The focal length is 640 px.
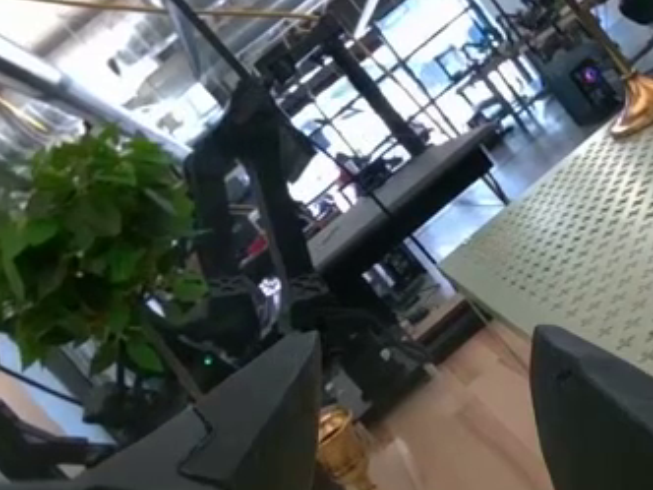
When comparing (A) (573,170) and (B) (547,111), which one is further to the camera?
(B) (547,111)

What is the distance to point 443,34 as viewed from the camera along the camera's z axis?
482.2cm

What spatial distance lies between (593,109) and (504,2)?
1.12 m

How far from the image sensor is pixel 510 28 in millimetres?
4753

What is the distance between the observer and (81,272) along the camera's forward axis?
48.6 cm

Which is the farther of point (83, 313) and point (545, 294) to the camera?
point (83, 313)

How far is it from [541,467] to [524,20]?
4900 mm

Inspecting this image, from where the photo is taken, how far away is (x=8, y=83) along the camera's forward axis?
3.08 meters

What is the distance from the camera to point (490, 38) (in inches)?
187.75

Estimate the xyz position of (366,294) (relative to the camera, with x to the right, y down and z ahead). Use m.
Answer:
(0.071, 0.083, 1.073)

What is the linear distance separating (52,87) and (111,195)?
10.643 feet

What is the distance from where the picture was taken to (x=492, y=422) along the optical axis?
0.55 metres

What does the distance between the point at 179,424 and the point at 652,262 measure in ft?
0.77

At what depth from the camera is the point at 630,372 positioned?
0.08m

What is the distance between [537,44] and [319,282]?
4.51 m

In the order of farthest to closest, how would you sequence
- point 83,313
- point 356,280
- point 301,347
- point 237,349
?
point 356,280, point 237,349, point 83,313, point 301,347

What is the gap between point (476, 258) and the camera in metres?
0.43

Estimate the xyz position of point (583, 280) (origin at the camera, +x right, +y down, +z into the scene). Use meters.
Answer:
(0.118, 0.016, 0.282)

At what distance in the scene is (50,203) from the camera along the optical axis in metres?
0.48

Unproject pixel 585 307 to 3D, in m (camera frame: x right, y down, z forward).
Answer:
(0.109, 0.026, 0.259)

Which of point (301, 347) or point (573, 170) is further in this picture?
point (573, 170)

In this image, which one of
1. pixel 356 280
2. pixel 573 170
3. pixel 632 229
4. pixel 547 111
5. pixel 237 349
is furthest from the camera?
pixel 547 111
